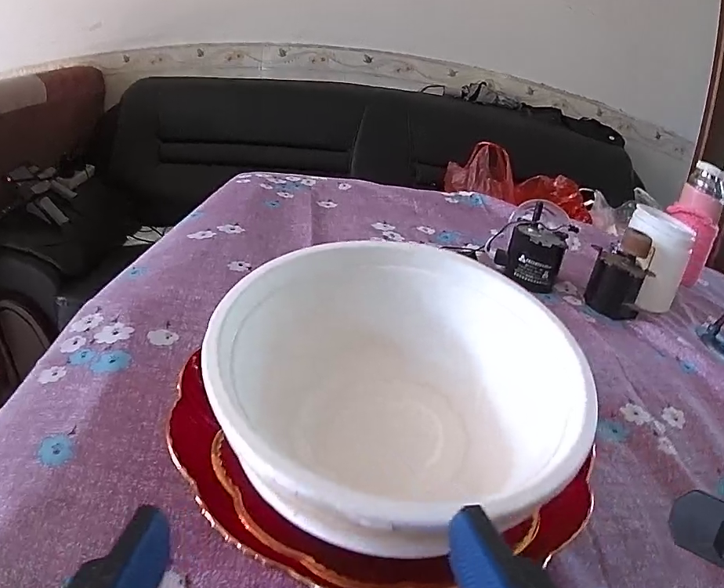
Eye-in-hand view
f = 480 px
<question>How far is pixel 24,28 from where the picture was taken? Round it.</question>
<answer>56 in</answer>
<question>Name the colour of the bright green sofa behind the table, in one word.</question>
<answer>Black</answer>
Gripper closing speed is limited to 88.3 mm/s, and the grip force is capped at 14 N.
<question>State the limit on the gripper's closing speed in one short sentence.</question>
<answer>The gripper's closing speed is limited to 88.3 mm/s.</answer>
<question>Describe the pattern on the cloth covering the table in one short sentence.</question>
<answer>It has white and blue flowers scattered over a purple background.</answer>
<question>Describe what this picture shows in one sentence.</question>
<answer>An empty white bowl sits on a red plate with a gold edge on a cloth-covered table, with small black devices, a white container and plastic bags behind it and a black sofa in the background.</answer>
<question>camera to the point at 398,389 distance pls
Round it.</question>
<answer>9 in</answer>
<question>Which one is closer up, pixel 374,312 or pixel 327,190?</question>
<answer>pixel 374,312</answer>
